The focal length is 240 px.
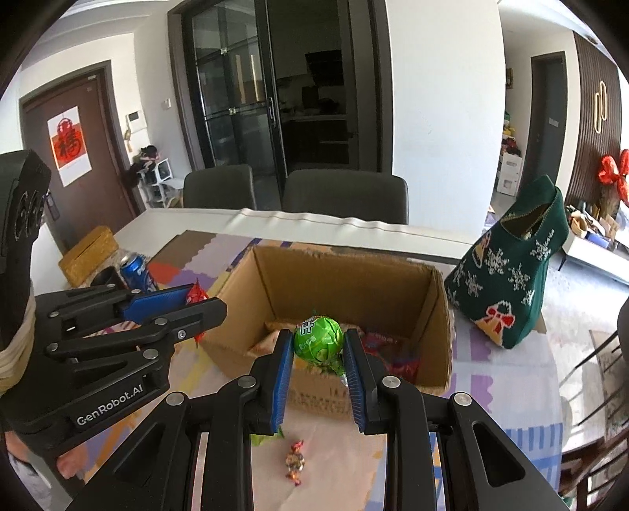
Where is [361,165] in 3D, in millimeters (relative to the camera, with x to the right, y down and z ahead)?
(282, -686, 1460)

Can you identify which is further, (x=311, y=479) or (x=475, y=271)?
(x=475, y=271)

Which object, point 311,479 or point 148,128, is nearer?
point 311,479

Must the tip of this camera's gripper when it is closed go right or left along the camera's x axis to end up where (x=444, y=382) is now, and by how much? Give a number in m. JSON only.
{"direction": "right", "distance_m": 0.096}

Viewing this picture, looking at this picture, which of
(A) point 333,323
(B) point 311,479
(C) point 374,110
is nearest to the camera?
(A) point 333,323

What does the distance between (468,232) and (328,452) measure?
1430mm

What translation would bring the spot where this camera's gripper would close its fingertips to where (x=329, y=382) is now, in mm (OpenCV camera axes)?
(8, 48, 41)

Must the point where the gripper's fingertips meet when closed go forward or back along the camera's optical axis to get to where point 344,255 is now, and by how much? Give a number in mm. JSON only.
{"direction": "forward", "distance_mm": 145}

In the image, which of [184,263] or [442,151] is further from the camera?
[442,151]

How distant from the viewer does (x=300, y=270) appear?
11.97 inches

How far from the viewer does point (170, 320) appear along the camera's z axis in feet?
0.330

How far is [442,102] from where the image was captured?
2.810 feet

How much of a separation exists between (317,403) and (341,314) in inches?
5.61

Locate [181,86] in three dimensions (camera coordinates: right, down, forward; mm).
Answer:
(-1042, -1400, 1214)

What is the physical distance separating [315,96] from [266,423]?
379.3cm

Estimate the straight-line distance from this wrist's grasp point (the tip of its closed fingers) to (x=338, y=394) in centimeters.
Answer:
9.1

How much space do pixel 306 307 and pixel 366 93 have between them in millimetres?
1361

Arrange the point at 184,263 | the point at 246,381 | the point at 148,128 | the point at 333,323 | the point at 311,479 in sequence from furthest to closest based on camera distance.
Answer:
1. the point at 148,128
2. the point at 184,263
3. the point at 311,479
4. the point at 333,323
5. the point at 246,381

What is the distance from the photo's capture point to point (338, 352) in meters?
0.109

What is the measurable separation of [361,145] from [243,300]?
1.406 m

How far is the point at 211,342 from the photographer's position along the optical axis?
0.643ft

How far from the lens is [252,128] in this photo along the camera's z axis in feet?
4.739

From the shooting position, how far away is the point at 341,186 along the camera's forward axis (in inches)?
25.69

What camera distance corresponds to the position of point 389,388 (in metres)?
0.072

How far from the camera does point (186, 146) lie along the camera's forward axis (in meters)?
1.549

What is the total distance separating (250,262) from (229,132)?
1687 millimetres

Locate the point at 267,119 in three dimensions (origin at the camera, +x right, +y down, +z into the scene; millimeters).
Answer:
(-342, -1012, 1370)
